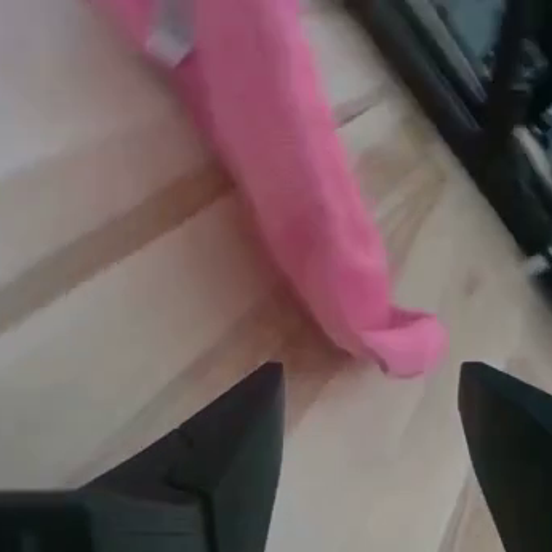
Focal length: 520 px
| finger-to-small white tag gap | 0.189m |
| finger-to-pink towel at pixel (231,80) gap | 0.145m |
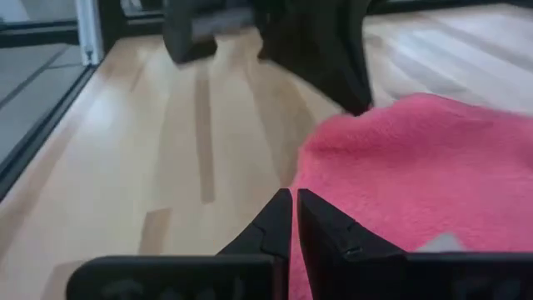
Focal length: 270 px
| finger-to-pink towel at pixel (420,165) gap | 0.112m |
